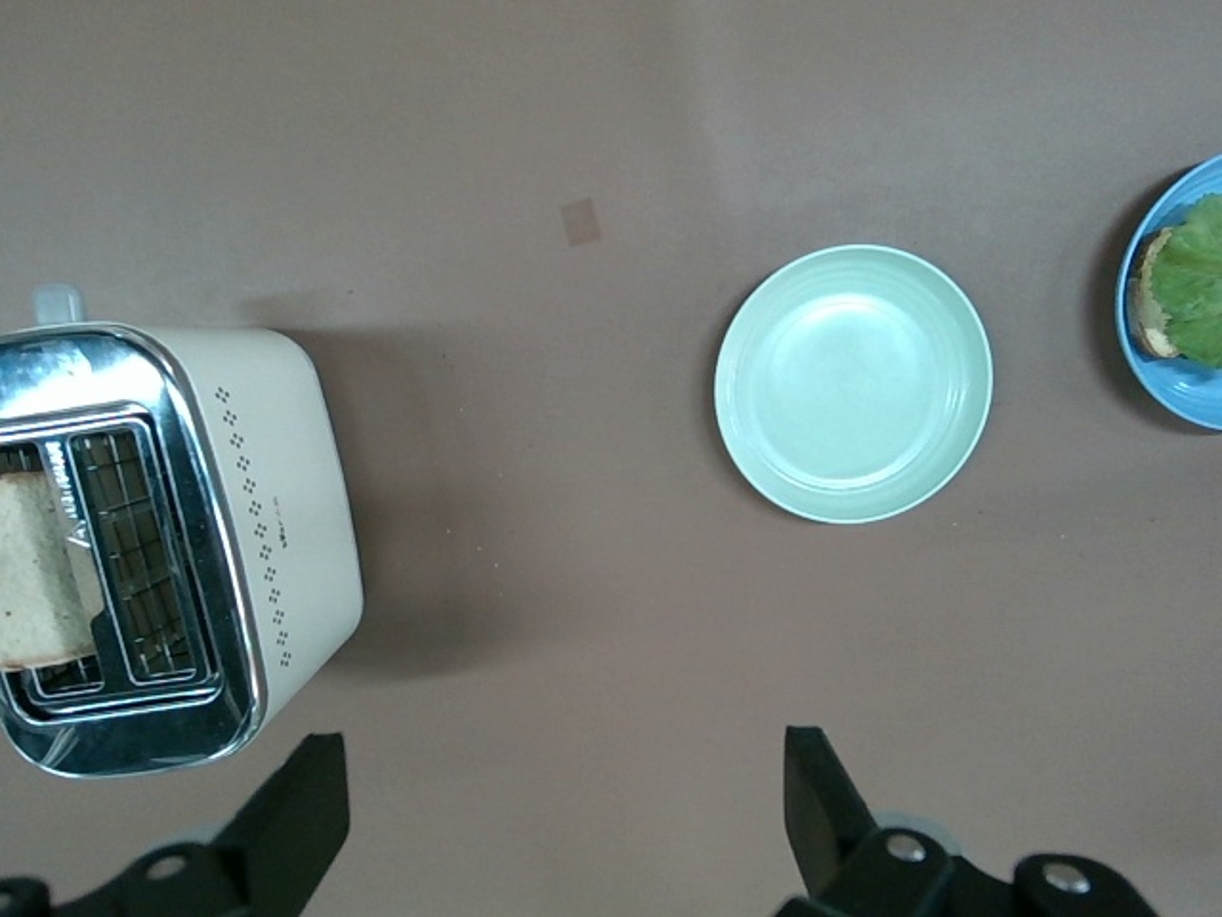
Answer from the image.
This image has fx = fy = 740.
Suppose the arm on whichever side of the frame is closer handles the toaster. Is that the right-side arm?
=> no
Would a gripper entering from the left border of the photo reach the toaster sooner than one entering from the right border?
=> yes
